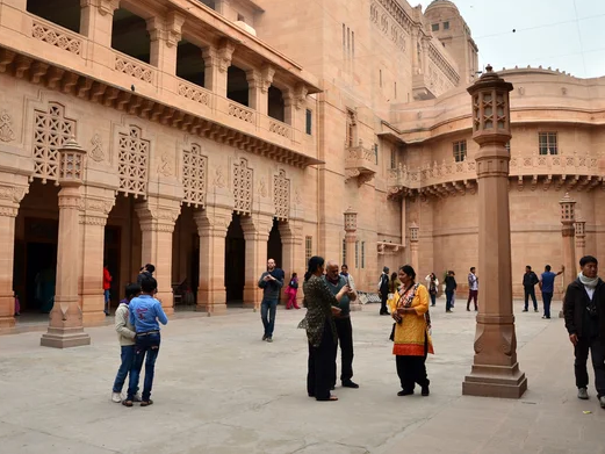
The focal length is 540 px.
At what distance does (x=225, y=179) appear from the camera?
63.9 feet

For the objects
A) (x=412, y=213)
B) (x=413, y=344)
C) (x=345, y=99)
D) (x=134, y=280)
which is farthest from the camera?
(x=412, y=213)

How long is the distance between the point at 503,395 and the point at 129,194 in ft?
44.1

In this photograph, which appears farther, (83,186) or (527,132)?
(527,132)

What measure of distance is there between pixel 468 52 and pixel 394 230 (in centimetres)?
2839

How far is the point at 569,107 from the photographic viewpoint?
2831cm

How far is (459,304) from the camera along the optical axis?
25.4 metres

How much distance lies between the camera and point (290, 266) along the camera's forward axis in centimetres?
2330

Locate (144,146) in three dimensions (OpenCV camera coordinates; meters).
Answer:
(-4.80, -2.43, 16.47)

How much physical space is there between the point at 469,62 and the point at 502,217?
2018 inches

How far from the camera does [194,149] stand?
18.3 meters

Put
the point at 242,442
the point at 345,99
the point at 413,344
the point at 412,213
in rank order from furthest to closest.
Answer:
the point at 412,213
the point at 345,99
the point at 413,344
the point at 242,442

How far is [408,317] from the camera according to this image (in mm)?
6515

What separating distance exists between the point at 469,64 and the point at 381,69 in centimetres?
2520

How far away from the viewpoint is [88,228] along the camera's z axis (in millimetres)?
14483

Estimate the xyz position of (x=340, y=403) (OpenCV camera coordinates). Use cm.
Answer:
(43, 200, 613)

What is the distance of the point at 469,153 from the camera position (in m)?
30.5

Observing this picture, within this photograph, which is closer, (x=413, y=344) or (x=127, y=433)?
(x=127, y=433)

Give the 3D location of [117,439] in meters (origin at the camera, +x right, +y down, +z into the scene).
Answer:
(-1.63, 1.87, 4.78)

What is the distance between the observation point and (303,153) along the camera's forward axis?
74.7 feet

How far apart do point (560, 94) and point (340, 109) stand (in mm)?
12318

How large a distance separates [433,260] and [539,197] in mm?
6839

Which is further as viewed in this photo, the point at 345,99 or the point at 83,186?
the point at 345,99
